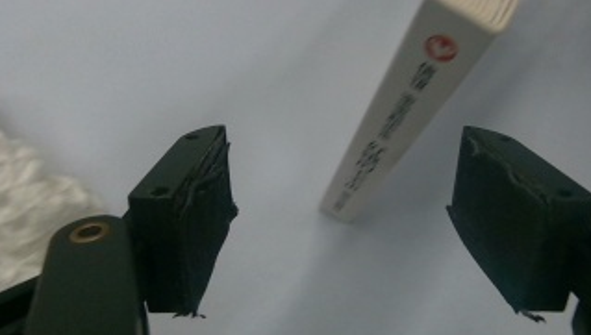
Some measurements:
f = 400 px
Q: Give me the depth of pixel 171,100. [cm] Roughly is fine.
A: Roughly 22 cm.
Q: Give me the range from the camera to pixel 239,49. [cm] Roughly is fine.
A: Roughly 23 cm.
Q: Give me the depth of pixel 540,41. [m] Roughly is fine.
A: Roughly 0.24 m.
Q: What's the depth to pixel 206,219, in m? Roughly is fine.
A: Roughly 0.09 m.
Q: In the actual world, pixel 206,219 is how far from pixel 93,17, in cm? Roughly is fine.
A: Roughly 21 cm.
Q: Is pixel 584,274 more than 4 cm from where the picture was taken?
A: Yes.
